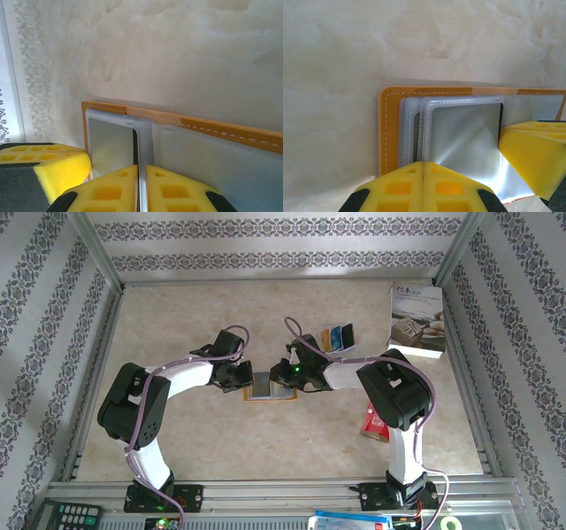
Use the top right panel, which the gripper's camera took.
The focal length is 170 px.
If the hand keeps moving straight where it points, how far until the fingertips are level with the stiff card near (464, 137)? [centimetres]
1.9 cm.
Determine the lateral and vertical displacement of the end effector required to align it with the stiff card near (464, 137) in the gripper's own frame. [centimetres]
Needs 2.5 cm right and 0.9 cm up to point at the stiff card near (464, 137).
